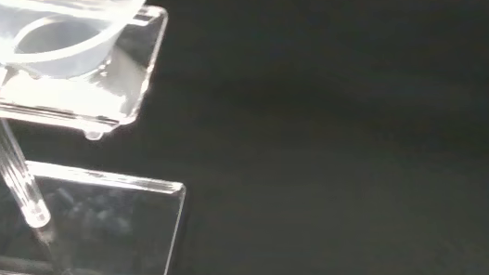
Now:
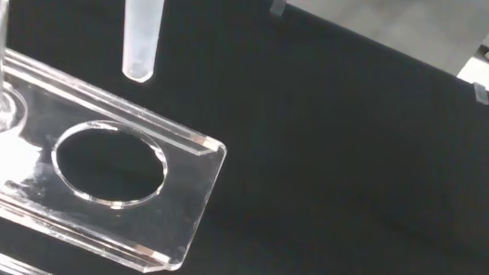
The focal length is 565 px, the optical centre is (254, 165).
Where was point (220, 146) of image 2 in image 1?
[161, 12]
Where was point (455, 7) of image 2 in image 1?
out of view
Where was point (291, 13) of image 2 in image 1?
out of view
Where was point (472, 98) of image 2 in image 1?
out of view
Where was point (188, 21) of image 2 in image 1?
out of view
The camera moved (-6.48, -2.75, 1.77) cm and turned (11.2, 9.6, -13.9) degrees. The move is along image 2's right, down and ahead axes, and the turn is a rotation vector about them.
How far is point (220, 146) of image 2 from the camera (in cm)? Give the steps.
Match in image 1: (161, 12)
Lens distortion: small
With the camera's turn undone = (161, 12) rotated by (-11.2, -9.6, 13.9) degrees = (93, 93)
Parallax in x = 93 - 220 = -127 px
Pixels from centre = 93 - 254 = -161 px
Depth = (focal length * move right - pixels from centre * move ahead) / parallax = (565 * (-6.48) - (-161) * 1.77) / (-127) = (-3661.2 - (-284.97)) / (-127) = -3376.23 / (-127) = 26.6 cm
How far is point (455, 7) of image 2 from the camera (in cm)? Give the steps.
Match in image 1: out of view, so can't triangulate
Estimated depth: about 106.7 cm
